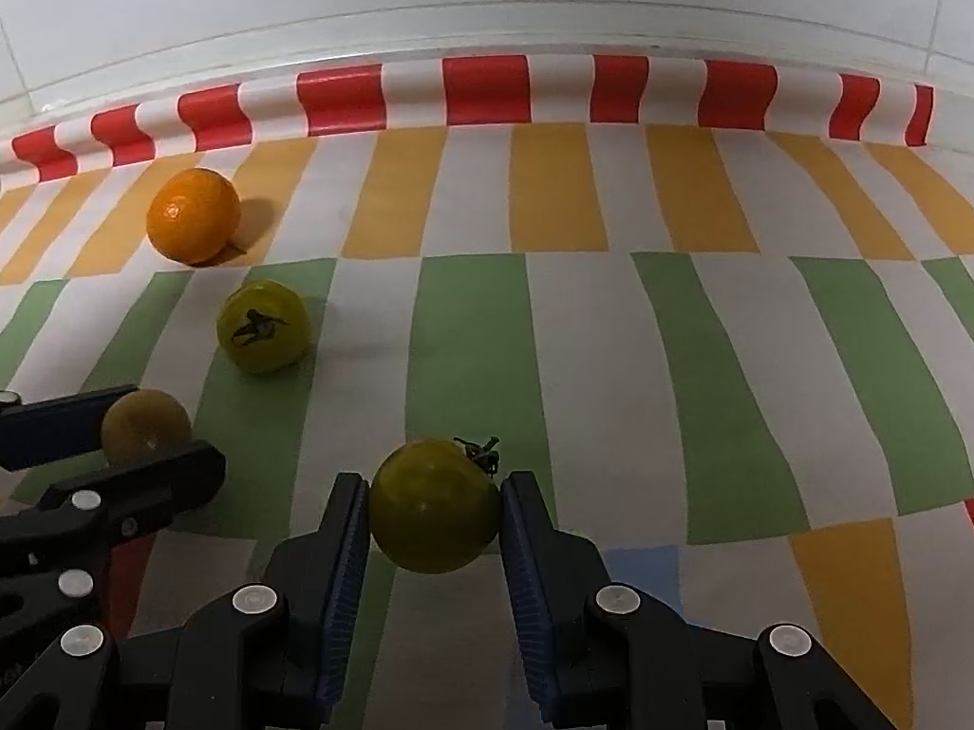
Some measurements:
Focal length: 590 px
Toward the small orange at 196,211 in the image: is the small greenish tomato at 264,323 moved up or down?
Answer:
up
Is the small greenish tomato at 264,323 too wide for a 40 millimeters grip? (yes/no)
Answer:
no
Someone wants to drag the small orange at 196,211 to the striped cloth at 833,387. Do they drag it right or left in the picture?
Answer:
right
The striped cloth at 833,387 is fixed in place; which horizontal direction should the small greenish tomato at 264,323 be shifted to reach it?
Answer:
right
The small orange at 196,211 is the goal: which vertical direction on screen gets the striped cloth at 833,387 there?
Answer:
up
